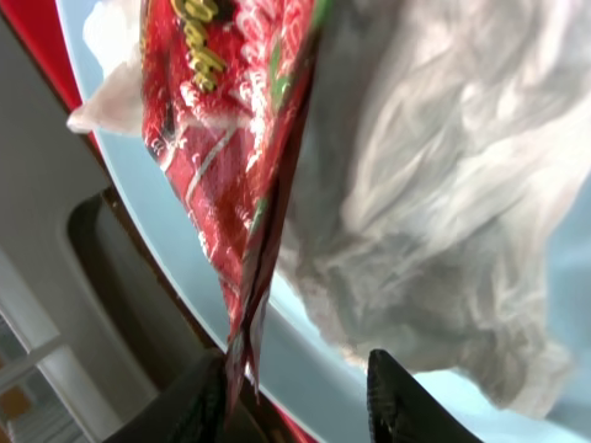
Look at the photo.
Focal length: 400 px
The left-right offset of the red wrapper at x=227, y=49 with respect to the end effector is 1 cm to the left.
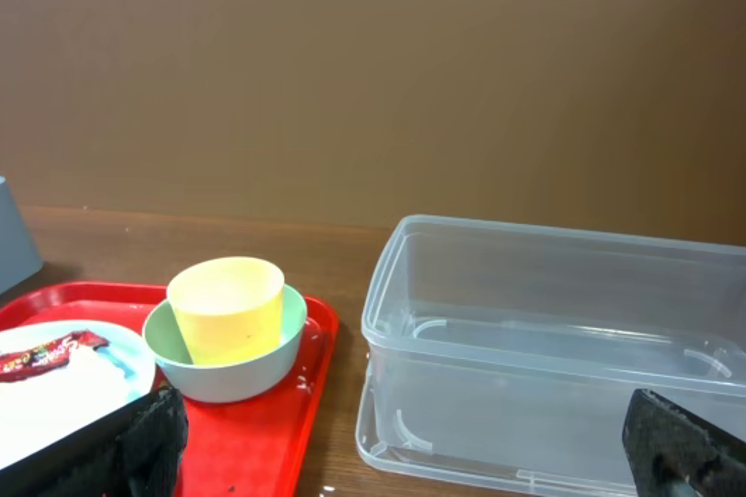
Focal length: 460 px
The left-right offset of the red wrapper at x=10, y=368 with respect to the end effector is 28 cm to the left.
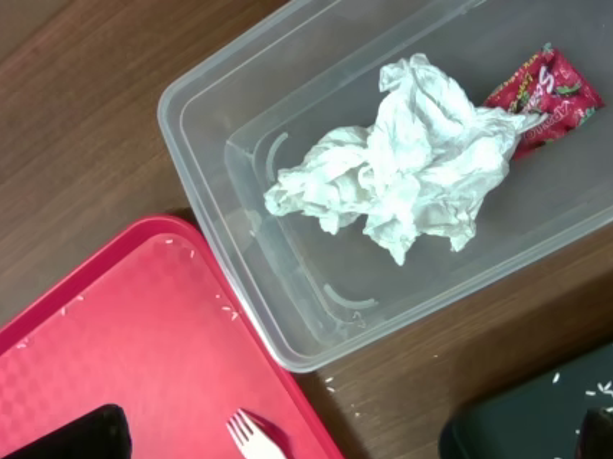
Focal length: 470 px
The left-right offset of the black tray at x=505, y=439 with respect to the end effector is 11 cm to the right.
